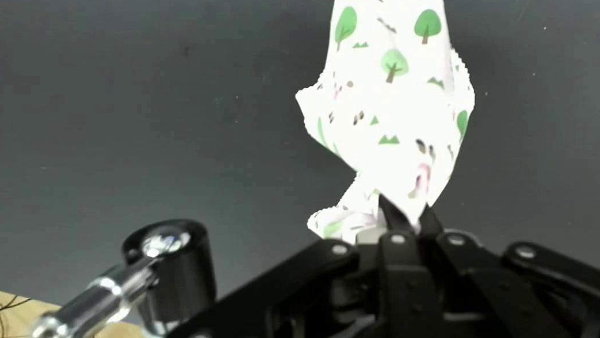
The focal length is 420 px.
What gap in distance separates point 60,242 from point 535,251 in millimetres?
494

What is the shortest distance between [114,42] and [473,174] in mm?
317

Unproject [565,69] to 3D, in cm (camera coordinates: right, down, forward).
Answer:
(19.2, -7.2, 29.4)

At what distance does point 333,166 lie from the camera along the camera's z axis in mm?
368

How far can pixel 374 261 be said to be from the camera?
0.401 ft

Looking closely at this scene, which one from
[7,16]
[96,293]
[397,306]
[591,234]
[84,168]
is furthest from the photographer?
[84,168]

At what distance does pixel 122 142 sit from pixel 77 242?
5.76 inches

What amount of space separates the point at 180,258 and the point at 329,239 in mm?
67

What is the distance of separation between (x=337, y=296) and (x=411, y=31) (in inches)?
4.59

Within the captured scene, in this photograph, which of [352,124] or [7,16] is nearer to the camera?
[352,124]

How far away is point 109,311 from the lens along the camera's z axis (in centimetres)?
13.6

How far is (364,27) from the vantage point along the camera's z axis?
7.12 inches

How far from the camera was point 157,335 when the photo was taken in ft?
0.539

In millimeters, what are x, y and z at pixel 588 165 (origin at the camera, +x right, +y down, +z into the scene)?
(229, -3, 320)

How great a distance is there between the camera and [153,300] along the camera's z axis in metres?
0.158

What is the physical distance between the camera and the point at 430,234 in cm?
13.5

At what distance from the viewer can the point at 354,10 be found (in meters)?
0.190

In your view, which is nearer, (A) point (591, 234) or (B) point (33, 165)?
(A) point (591, 234)

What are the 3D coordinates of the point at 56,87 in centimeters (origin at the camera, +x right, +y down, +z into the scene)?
(-21.7, -7.2, 39.4)

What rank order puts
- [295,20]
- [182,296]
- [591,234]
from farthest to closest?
[591,234], [295,20], [182,296]

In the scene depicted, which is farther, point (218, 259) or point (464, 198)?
point (218, 259)

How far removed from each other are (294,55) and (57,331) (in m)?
0.257

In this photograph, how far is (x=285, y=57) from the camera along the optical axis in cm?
33.5
